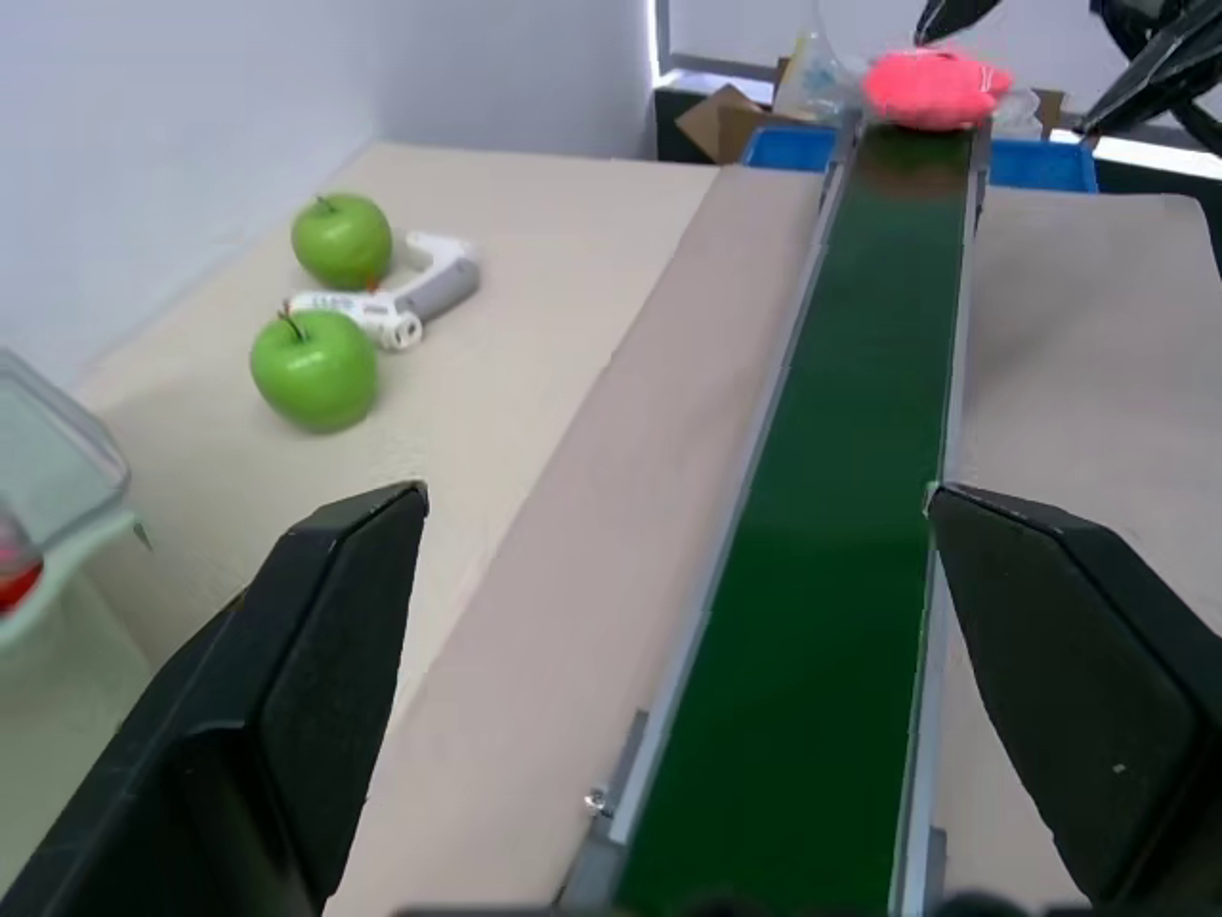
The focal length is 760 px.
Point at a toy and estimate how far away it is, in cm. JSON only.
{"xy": [934, 86], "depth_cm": 54.1}
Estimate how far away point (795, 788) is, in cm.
23.8
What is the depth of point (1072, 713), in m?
0.07
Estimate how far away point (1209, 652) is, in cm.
6.3
